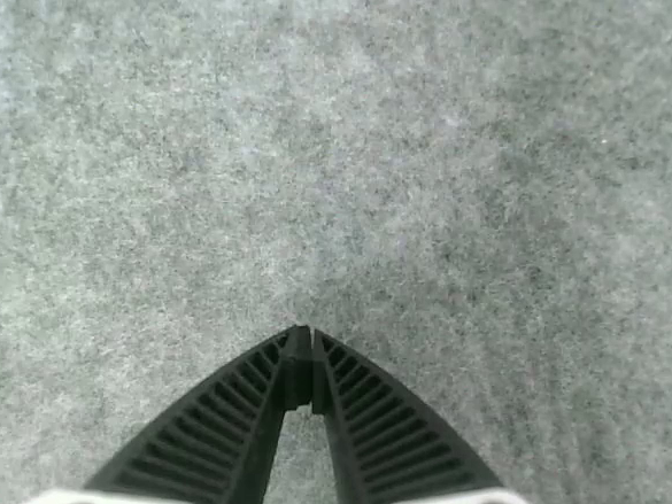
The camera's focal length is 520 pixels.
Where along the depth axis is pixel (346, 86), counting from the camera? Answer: about 14.0 cm
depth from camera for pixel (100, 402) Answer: about 13.4 cm
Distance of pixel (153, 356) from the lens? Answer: about 13.5 cm
